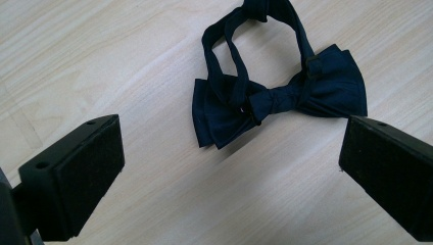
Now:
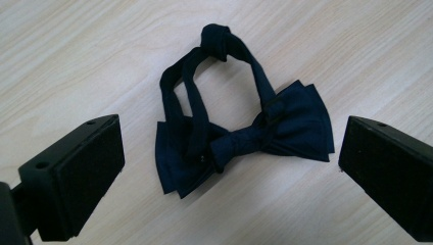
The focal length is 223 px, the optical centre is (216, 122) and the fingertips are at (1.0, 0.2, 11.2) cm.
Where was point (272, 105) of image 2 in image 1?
[313, 62]
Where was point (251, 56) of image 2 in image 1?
[295, 15]
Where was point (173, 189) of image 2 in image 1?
[209, 142]
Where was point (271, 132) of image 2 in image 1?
[308, 90]
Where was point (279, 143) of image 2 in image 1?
[315, 101]
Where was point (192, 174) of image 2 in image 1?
[230, 126]
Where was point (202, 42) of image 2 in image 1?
[245, 2]
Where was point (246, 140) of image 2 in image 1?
[284, 96]
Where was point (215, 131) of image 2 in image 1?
[254, 87]
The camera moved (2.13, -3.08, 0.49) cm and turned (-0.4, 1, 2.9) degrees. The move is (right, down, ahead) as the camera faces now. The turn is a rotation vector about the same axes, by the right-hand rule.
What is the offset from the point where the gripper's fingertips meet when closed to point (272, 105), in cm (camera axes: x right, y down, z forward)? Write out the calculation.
Same point in image 1: (313, 62)
Lens distortion: small
Corrected for the turn = (313, 62) rotated by (0.4, -1, -2.9) degrees = (305, 56)
Parallax in y = 56 − 105 = -49 px
Pixels from centre = 56 − 122 = -66 px
Depth = (focal length × move down − pixels from centre × move ahead) ÷ parallax = (223 × (-3.08) − (-66) × 0.49) ÷ (-49) = (-686.84 − (-32.34)) ÷ (-49) = -654.5 ÷ (-49) = 13.4 cm
Right of the camera = (x − centre x) × depth ÷ focal length = (272 − 216) × 13.4 ÷ 223 = 3.4 cm
Down from the camera = (y − centre y) × depth ÷ focal length = (105 − 122) × 13.4 ÷ 223 = -1.0 cm
From the fingertips = (right, down, depth) − fingertips = (3.4, -1.0, 13.4) − (1.0, 0.2, 11.2) = (2.4, -1.2, 2.2) cm
Would closing now pinch that exact spot? no
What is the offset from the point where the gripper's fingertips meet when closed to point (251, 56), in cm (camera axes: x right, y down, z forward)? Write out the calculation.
Same point in image 1: (295, 15)
Lens distortion: small
Corrected for the turn = (295, 15) rotated by (0.4, -1, -2.9) degrees = (285, 10)
Parallax in y = 10 − 56 = -46 px
Pixels from centre = 10 − 122 = -112 px
Depth = (focal length × move down − pixels from centre × move ahead) ÷ parallax = (223 × (-3.08) − (-112) × 0.49) ÷ (-46) = (-686.84 − (-54.88)) ÷ (-46) = -631.96 ÷ (-46) = 13.7 cm
Right of the camera = (x − centre x) × depth ÷ focal length = (251 − 216) × 13.7 ÷ 223 = 2.2 cm
Down from the camera = (y − centre y) × depth ÷ focal length = (56 − 122) × 13.7 ÷ 223 = -4.1 cm
From the fingertips = (right, down, depth) − fingertips = (2.2, -4.1, 13.7) − (1.0, 0.2, 11.2) = (1.2, -4.3, 2.5) cm
Would closing now pinch that exact spot? no
